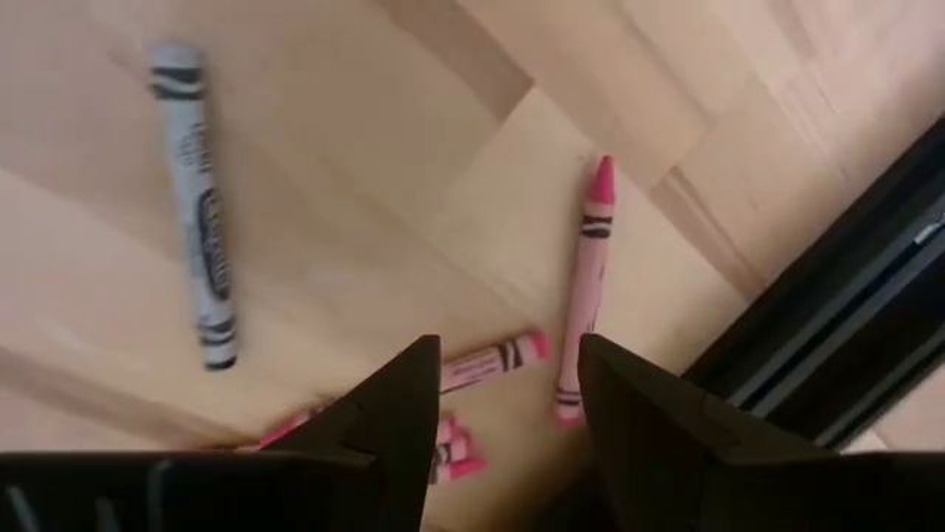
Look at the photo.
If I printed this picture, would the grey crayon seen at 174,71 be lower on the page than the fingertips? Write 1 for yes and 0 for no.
0

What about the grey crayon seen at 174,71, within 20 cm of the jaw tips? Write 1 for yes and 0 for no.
1

